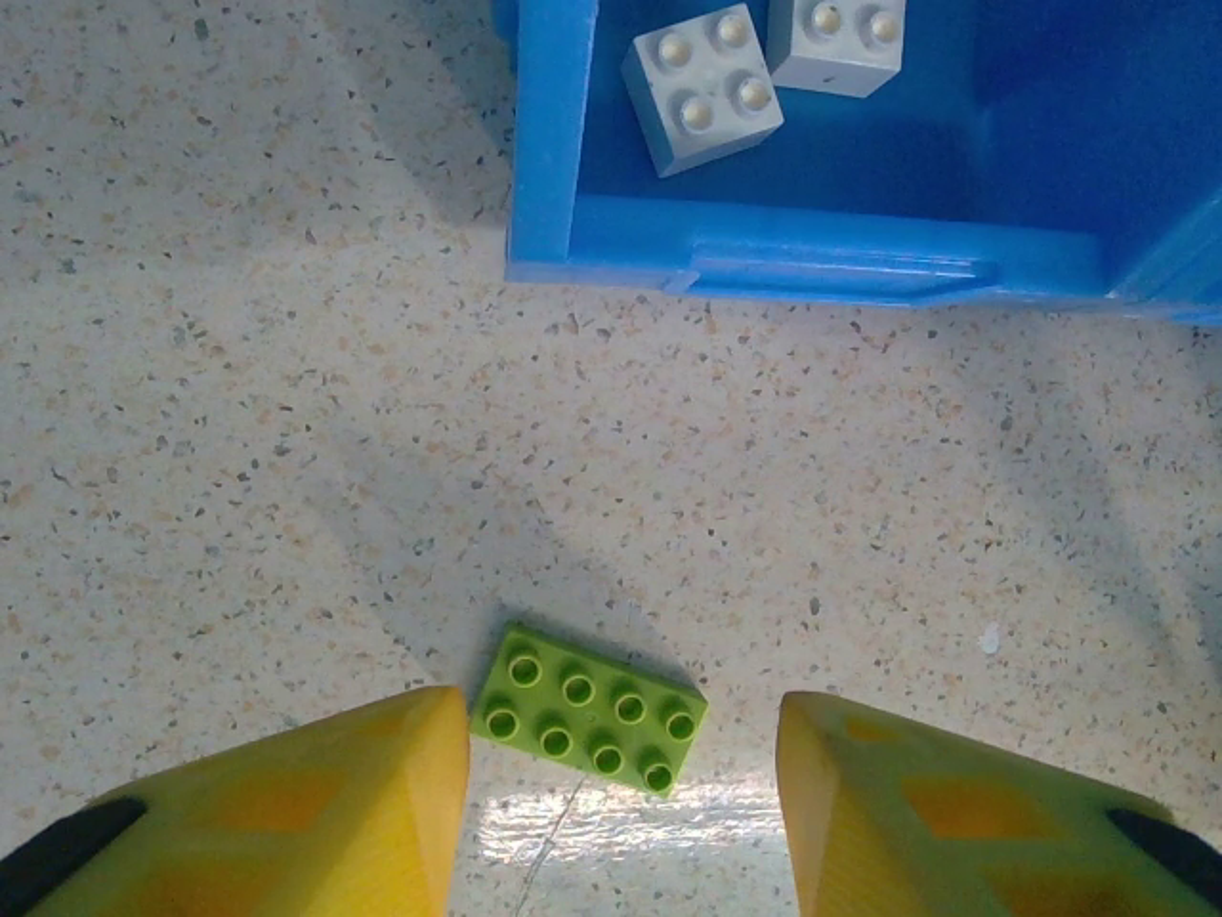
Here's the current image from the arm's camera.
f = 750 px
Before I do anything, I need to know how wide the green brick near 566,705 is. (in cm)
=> Just about 3.2 centimetres.
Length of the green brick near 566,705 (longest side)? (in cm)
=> Best guess, 6.1 centimetres.
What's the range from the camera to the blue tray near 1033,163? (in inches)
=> Somewhere near 7.4 inches.
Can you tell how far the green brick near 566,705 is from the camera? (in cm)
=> Approximately 20.9 centimetres.
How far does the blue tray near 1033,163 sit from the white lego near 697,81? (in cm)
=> Best guess: 8.9 centimetres.
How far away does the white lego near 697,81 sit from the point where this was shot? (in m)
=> It's roughly 0.187 metres from the lens.
